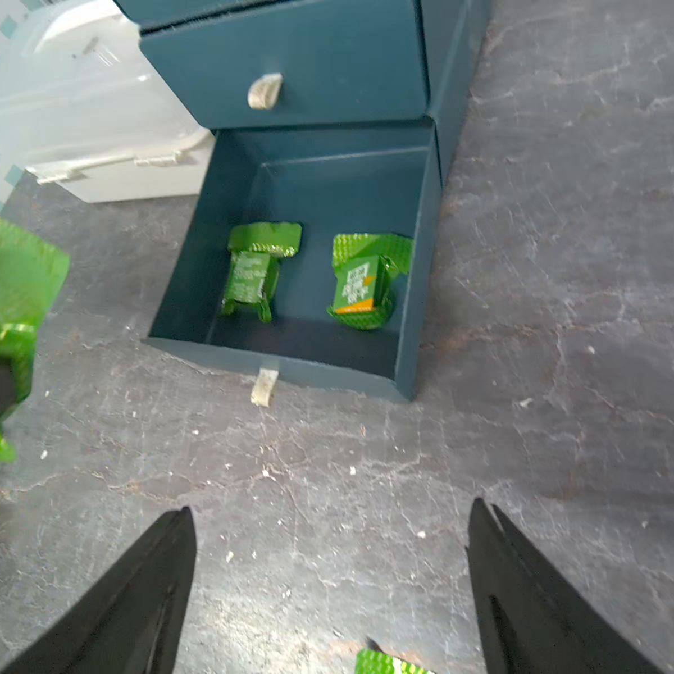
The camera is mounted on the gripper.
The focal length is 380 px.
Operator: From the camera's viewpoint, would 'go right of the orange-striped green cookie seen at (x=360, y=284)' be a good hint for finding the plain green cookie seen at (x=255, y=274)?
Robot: no
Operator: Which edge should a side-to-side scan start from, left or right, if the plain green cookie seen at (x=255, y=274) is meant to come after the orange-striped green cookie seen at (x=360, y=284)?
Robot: right
